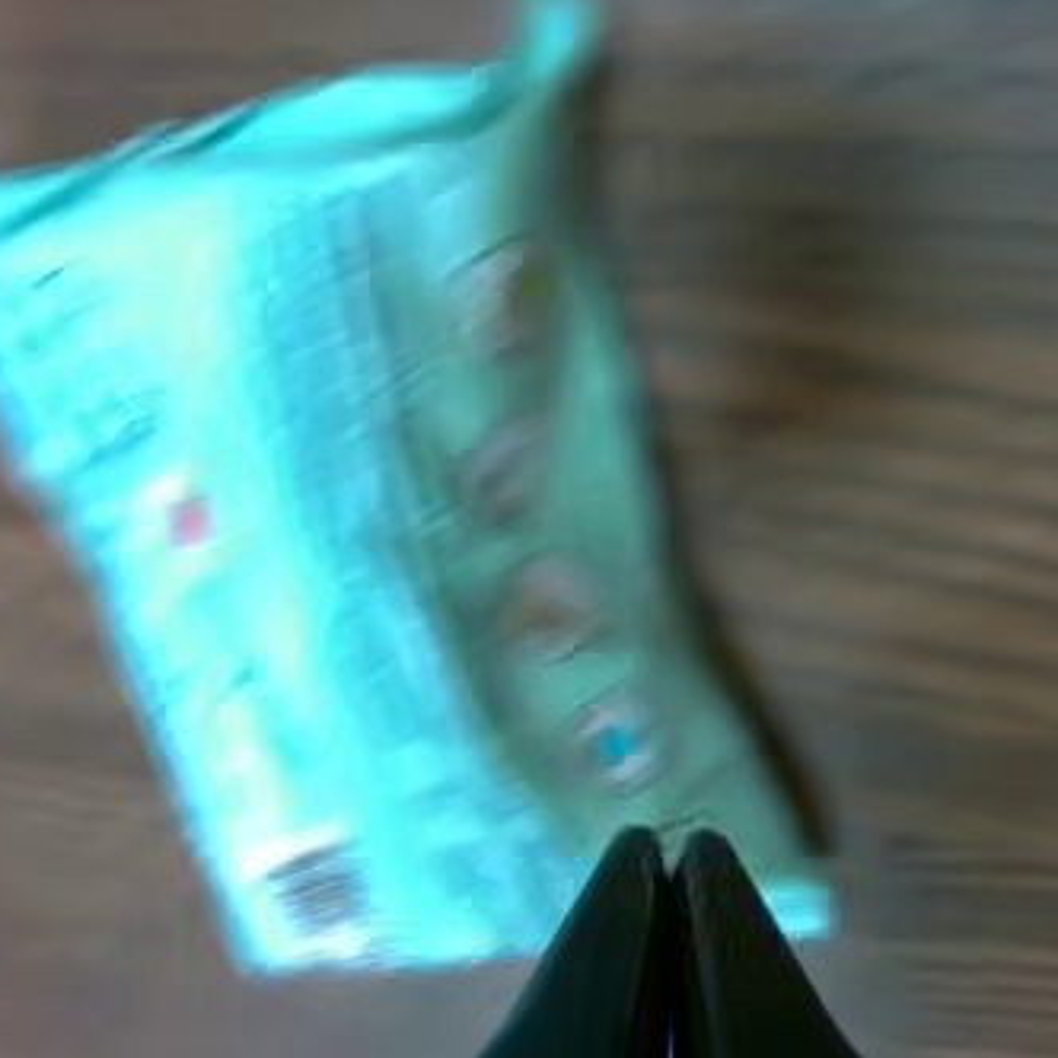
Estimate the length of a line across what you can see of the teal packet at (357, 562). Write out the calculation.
Physical size ≈ 9.6 cm
Opposite edges: (240, 109), (461, 961)
Apparent size = sqrt((461 - 240)^2 + (961 - 109)^2) = 880 px
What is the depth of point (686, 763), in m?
0.13
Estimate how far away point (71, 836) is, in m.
0.16
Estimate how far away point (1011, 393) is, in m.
0.13
